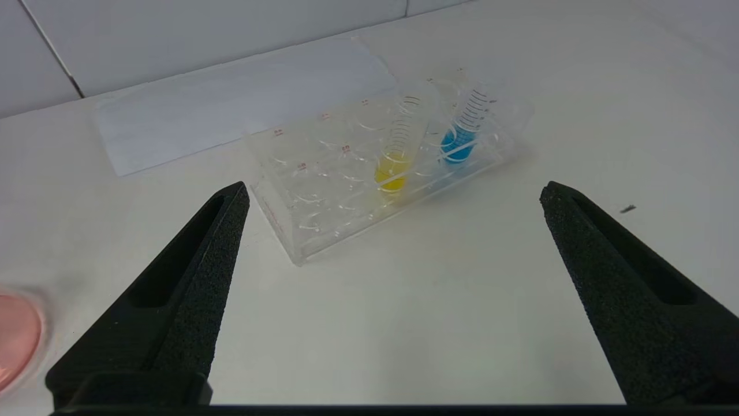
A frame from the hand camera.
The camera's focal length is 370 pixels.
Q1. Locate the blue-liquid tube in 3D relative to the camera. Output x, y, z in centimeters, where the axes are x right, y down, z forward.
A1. (8.3, -7.6, 28.5)

